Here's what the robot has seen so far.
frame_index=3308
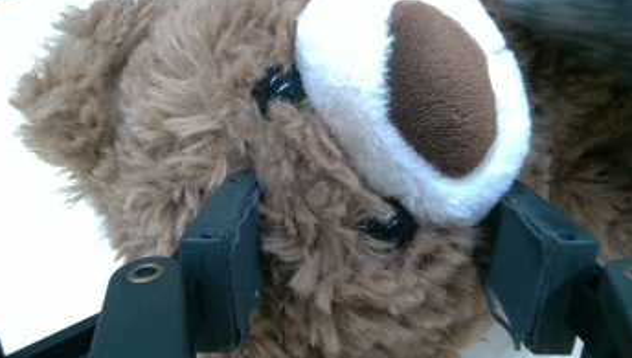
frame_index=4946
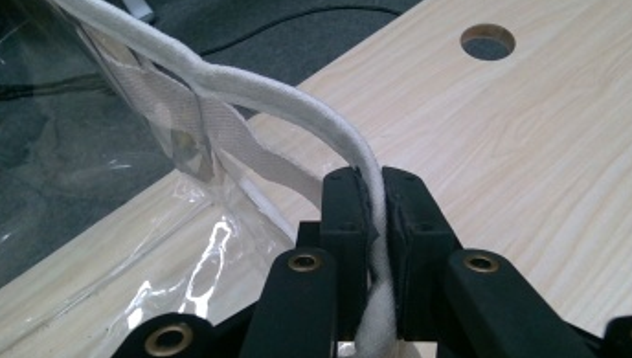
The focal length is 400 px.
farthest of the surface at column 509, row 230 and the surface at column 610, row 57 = the surface at column 610, row 57
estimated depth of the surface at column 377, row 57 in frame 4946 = 379 millimetres
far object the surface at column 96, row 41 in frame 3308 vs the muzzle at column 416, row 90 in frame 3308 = the surface at column 96, row 41 in frame 3308
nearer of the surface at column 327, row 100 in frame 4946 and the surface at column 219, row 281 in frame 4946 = the surface at column 219, row 281 in frame 4946
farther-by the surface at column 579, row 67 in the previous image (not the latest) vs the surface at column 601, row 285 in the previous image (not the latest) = 60 millimetres
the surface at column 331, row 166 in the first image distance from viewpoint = 92 millimetres
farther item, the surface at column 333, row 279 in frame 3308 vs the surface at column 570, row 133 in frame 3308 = the surface at column 570, row 133 in frame 3308
